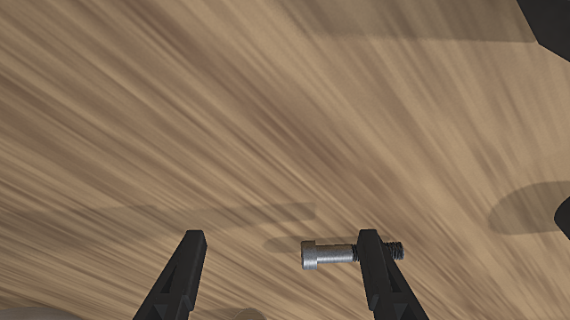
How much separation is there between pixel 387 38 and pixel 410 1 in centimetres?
1.0

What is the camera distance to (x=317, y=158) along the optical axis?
0.116 meters

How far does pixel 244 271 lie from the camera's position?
0.162 metres

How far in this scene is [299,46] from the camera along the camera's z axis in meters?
0.090

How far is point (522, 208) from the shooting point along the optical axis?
0.443 feet

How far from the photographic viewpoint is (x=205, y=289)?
17.2 cm

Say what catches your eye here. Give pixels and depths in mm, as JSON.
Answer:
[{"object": "bolt", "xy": [338, 253], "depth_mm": 139}]

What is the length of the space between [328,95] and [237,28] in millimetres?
33

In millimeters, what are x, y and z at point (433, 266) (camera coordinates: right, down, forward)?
(74, 53, 162)

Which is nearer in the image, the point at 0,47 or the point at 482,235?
the point at 0,47

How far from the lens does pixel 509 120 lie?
0.107m

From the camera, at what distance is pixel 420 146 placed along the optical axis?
4.45 inches

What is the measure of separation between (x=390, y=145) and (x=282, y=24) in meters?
0.055

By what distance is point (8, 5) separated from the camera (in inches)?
3.23

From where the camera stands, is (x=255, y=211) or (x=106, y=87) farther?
(x=255, y=211)

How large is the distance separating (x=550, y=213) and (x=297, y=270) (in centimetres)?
11.4

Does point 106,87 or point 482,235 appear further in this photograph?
point 482,235

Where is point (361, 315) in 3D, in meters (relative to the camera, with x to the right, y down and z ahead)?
(0.046, 0.093, 0.194)
